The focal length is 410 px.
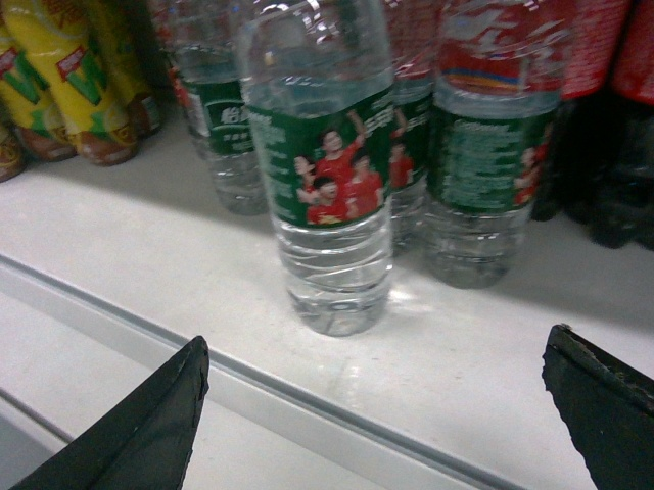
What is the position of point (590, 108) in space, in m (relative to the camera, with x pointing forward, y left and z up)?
(0.258, -0.162, 0.093)

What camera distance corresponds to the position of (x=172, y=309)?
10.83 inches

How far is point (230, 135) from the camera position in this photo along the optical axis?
30.4 cm

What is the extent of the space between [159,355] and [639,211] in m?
0.32

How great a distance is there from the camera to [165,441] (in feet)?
0.26

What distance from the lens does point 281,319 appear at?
0.26 meters

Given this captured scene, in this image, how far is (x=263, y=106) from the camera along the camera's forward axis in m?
0.16

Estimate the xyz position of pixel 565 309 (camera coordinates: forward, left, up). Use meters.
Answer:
(0.249, -0.141, -0.034)

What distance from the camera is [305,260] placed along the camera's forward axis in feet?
0.68

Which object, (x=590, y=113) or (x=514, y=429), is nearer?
(x=514, y=429)

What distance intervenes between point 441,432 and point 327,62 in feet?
0.57

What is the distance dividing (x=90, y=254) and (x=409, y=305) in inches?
10.23

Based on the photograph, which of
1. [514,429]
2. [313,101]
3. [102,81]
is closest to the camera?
[313,101]

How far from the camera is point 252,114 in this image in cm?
16.6

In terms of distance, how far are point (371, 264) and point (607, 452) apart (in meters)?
0.14

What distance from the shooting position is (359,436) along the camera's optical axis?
204 mm

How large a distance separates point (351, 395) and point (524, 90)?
0.17 m

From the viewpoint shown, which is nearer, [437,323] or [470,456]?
[470,456]

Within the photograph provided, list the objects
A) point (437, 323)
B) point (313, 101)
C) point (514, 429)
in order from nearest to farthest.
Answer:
point (313, 101) → point (514, 429) → point (437, 323)

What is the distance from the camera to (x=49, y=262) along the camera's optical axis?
328 millimetres

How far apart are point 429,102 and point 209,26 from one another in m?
0.15

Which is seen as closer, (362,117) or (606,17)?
(362,117)

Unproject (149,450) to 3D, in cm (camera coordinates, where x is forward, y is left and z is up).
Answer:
(7.3, 3.3, -3.5)
